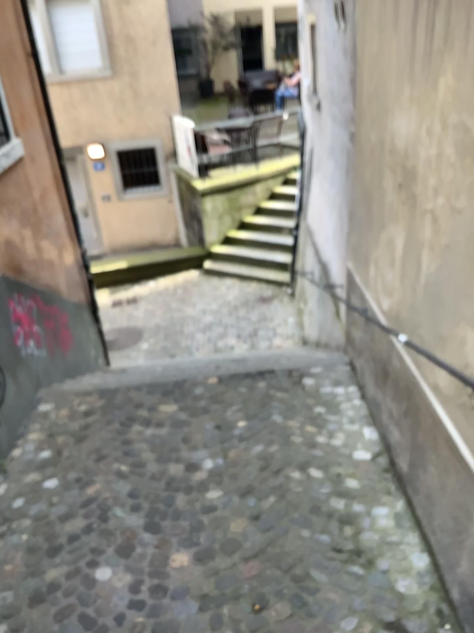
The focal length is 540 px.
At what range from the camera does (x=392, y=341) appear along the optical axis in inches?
115

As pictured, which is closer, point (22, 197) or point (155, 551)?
point (155, 551)

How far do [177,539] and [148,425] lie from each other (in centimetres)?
100

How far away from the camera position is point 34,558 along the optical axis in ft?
8.92

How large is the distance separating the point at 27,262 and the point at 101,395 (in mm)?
1214

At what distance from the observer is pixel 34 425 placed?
372cm

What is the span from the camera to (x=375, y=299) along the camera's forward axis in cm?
326

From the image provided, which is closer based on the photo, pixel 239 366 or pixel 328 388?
pixel 328 388

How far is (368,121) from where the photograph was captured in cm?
308

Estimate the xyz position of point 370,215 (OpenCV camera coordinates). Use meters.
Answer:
(0.80, -0.56, 3.20)

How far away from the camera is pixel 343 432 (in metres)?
3.37

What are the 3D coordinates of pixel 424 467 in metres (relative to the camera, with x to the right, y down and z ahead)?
(0.86, 0.72, 2.44)

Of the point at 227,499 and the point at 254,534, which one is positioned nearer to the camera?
the point at 254,534

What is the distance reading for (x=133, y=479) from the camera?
3.15 meters

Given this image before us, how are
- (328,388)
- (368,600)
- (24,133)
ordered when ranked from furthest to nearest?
(24,133)
(328,388)
(368,600)

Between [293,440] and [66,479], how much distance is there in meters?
1.39

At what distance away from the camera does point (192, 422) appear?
360cm

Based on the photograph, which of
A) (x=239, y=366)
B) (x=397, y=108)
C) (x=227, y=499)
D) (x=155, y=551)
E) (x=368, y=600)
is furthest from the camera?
(x=239, y=366)

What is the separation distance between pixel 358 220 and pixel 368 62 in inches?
38.8

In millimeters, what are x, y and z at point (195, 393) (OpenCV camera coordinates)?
(-298, 607, 3910)

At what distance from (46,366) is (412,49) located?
11.9 feet

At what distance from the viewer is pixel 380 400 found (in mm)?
3289

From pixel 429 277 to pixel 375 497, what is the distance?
1.27 m
